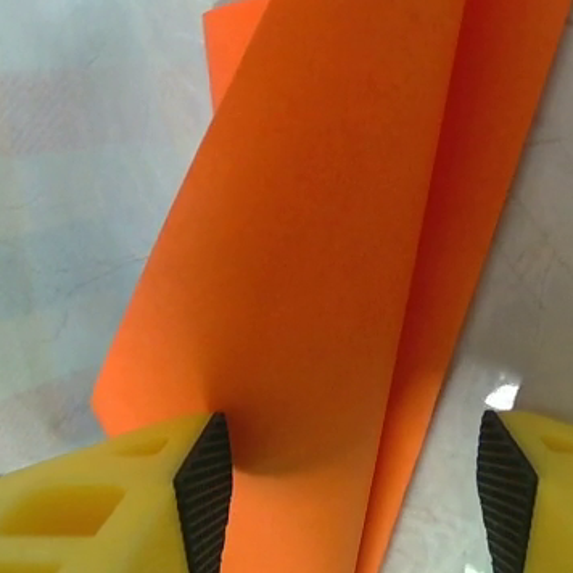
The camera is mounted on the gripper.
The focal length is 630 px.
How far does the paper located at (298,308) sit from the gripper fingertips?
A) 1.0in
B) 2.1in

A

